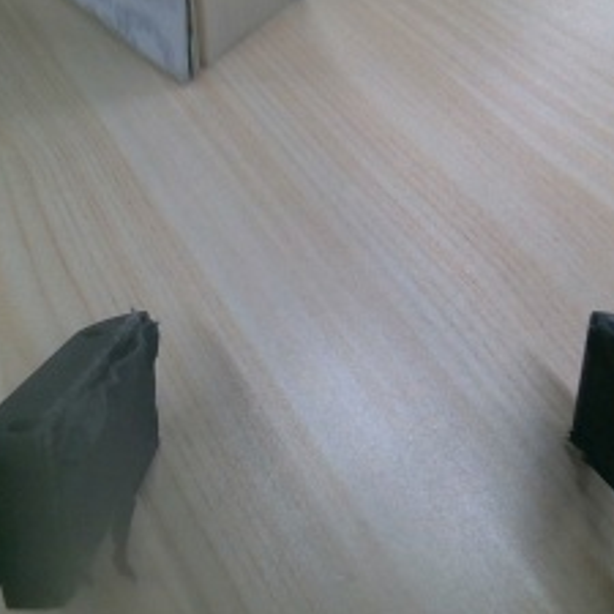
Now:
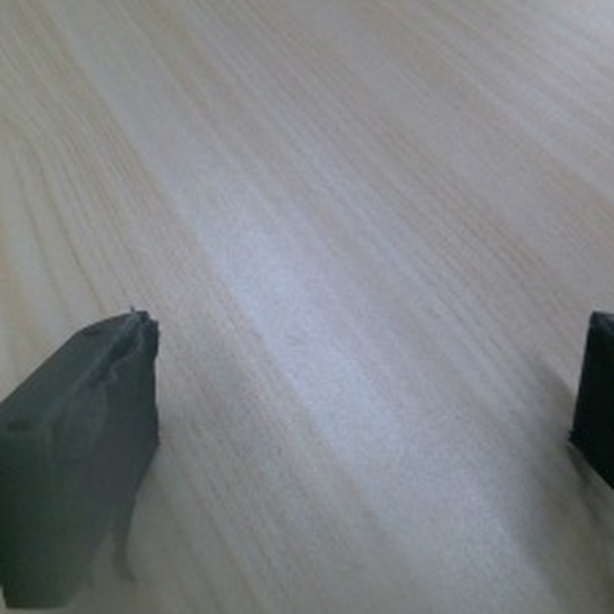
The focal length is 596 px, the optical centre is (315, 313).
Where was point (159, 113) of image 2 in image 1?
[149, 119]
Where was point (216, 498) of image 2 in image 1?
[208, 509]
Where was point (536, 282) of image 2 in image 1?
[528, 286]
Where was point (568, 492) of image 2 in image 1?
[563, 499]
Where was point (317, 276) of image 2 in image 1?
[309, 283]
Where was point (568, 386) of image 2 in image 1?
[566, 388]
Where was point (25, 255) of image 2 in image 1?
[14, 264]
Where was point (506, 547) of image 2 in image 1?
[500, 555]
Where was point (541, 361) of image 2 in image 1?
[535, 366]
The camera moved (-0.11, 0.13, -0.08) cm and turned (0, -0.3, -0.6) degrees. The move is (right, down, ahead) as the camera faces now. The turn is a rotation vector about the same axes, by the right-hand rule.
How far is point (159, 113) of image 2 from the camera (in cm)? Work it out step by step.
In image 1: (149, 119)
Lens distortion: small
Corrected for the turn = (149, 119) rotated by (0, 0.3, 0.6) degrees = (154, 118)
Disparity in x = 154 - 159 = -5 px, too small to triangulate
Estimated depth ≈ 14.6 cm
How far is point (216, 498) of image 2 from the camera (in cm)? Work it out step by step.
In image 1: (208, 509)
Lens distortion: small
Corrected for the turn = (208, 509) rotated by (0, 0.3, 0.6) degrees = (209, 508)
Disparity in y = 508 - 498 = 10 px
Pixels from centre = 508 - 313 = 195 px
Depth = (focal length · move down - pixels from centre · move ahead) / disparity = (596 · 0.13 - 195 · (-0.08)) / 10 = (77.48 - (-15.6)) / 10 = 93.08 / 10 = 9.3 cm
